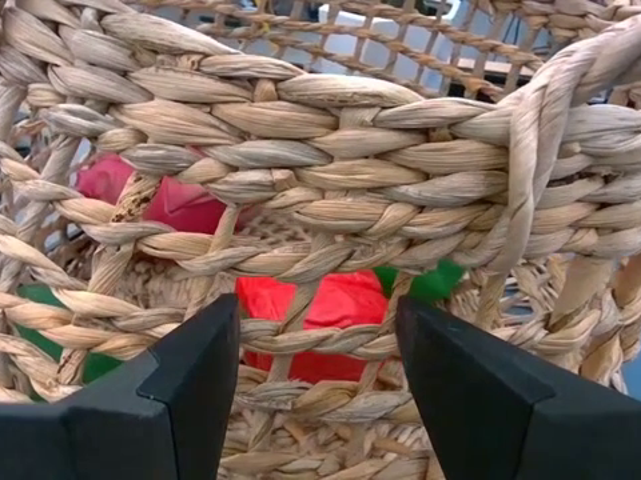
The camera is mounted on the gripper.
Determine the lateral and vertical displacement of the end effector required to align it with the basket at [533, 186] in the tool frame. (in cm)
Right 4.4 cm, then up 3.6 cm
